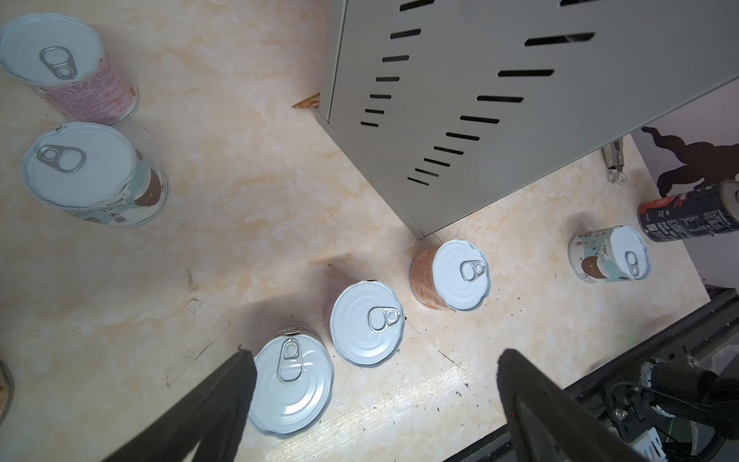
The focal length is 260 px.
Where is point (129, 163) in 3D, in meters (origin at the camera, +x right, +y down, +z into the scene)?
(-0.216, -0.046, 0.228)

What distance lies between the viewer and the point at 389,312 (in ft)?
0.841

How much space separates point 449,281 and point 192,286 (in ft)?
0.893

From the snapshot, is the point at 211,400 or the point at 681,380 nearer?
the point at 211,400

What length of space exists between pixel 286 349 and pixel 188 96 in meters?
0.304

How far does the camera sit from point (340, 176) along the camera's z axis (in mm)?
344

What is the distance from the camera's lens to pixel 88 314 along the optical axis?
0.790 ft

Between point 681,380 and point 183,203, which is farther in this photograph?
point 681,380

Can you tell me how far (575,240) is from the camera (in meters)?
0.416

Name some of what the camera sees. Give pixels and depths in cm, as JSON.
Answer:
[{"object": "teal-labelled can", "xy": [119, 200], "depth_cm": 22.7}]

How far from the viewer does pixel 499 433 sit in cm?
31.5

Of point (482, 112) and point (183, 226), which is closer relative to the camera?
point (482, 112)

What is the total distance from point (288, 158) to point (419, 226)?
186 mm

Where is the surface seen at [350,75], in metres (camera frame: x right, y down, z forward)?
(-0.023, -0.130, 0.249)

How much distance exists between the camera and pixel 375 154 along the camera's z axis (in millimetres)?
301

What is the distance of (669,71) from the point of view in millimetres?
105

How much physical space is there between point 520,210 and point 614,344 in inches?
9.28

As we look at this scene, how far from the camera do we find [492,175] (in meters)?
0.199
